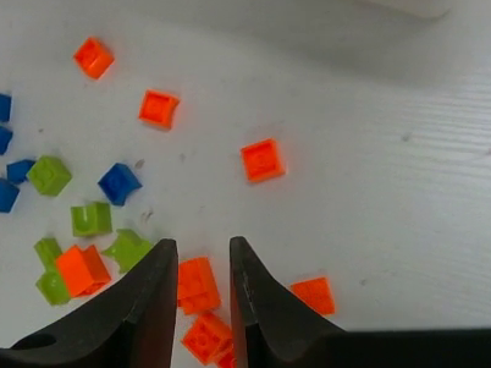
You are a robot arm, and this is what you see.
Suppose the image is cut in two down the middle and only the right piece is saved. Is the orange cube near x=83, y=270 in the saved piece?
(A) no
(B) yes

(A) no

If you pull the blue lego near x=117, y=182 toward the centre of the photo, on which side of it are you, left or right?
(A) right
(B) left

(A) right

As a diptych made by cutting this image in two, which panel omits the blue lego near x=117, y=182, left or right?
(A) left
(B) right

(B) right

